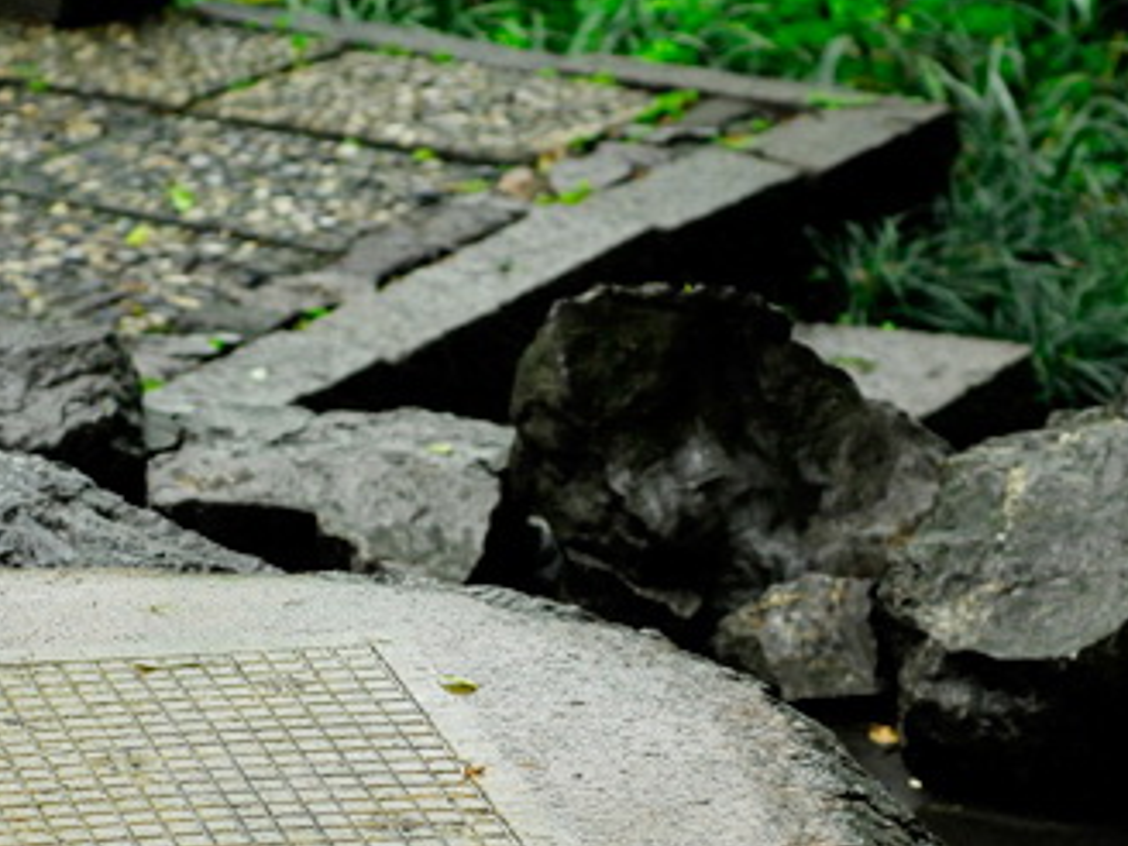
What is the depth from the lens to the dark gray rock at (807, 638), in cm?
504.7
